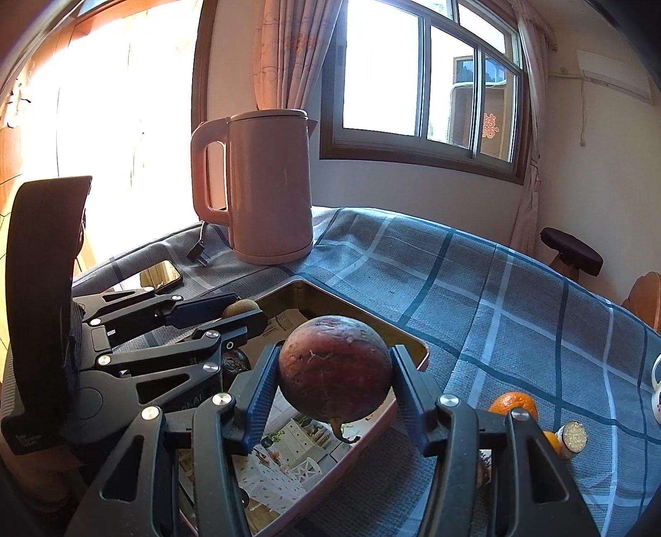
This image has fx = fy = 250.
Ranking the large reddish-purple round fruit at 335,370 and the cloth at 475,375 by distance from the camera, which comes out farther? That would be the cloth.
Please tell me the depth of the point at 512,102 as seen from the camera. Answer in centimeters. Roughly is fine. That's 129 cm.
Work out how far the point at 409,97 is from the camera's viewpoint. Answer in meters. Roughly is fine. About 1.09 m.
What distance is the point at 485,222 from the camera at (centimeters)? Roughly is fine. It's 168 cm away.
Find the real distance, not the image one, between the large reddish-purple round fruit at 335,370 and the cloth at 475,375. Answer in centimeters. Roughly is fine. Best guess: 19 cm.
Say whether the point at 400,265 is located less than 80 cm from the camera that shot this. yep
